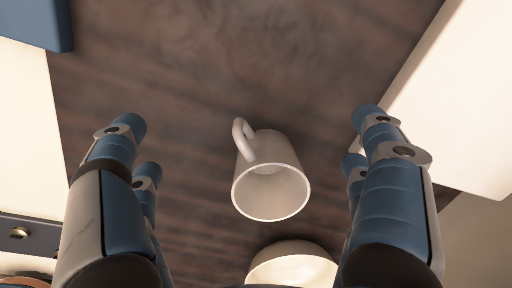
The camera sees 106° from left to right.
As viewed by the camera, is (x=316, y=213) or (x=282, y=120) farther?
(x=316, y=213)

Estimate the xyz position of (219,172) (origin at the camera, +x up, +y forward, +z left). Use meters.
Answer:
(-0.043, 0.298, 0.056)

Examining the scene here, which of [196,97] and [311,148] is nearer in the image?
[196,97]

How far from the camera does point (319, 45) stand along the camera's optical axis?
216mm

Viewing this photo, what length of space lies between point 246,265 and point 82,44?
45.9 centimetres

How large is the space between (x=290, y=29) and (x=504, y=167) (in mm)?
353

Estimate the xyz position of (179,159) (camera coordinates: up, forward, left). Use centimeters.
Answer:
(-2.3, 28.4, 11.1)

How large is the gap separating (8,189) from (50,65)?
23.4 centimetres

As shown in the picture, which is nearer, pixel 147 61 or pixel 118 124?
pixel 118 124

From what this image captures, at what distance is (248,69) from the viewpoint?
0.741ft

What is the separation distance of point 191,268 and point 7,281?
0.34 meters

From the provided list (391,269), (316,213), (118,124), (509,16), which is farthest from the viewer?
(316,213)

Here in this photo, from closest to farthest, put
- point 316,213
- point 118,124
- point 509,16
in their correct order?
point 118,124
point 509,16
point 316,213

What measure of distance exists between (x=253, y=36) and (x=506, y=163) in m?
0.38

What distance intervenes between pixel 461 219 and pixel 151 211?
0.61 meters

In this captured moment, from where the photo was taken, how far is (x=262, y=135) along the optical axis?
24.2 cm

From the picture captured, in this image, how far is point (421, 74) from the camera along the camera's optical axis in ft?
0.68

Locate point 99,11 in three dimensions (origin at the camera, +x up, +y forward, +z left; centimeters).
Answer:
(13.2, 19.5, 15.6)

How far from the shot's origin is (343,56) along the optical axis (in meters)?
0.22

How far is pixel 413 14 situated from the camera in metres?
0.20

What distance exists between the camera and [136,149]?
107 mm

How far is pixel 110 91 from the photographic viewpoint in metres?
0.23

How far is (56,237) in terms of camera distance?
34.6 cm
